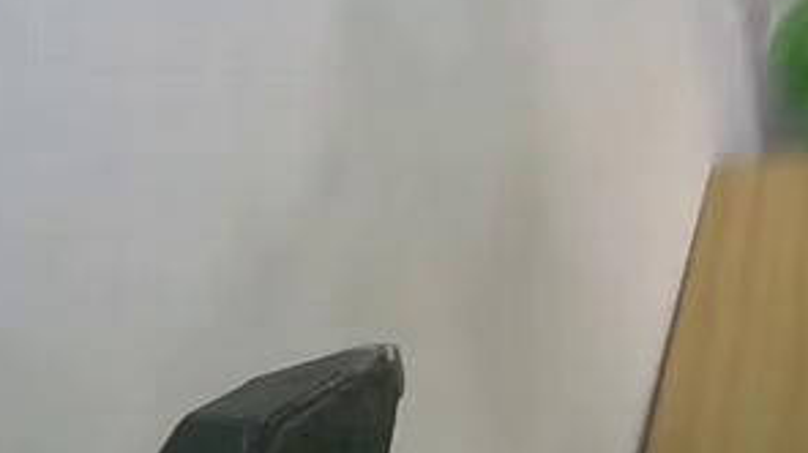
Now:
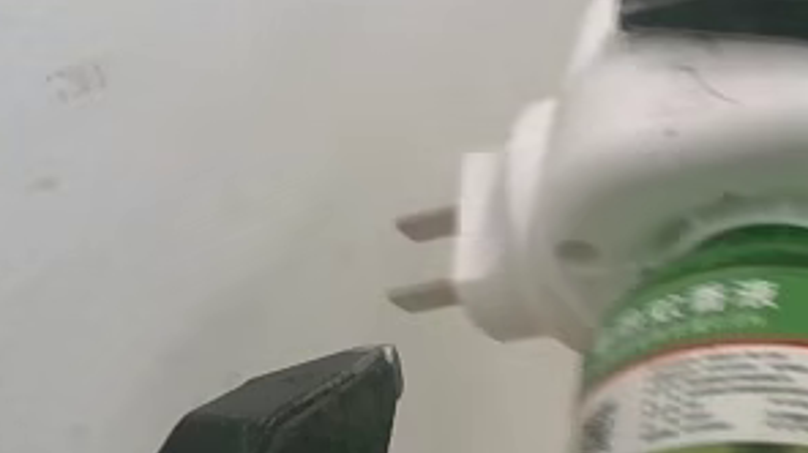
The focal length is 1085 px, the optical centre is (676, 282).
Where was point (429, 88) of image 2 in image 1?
out of view
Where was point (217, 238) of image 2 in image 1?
out of view
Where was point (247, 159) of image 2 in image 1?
out of view
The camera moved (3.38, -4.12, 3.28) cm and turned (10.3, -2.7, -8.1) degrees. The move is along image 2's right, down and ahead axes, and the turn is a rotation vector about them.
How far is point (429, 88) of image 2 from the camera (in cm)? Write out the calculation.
In image 1: out of view, so can't triangulate
Estimated depth ≈ 26.6 cm
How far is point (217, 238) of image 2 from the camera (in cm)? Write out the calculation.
In image 1: out of view, so can't triangulate
Estimated depth ≈ 19.5 cm
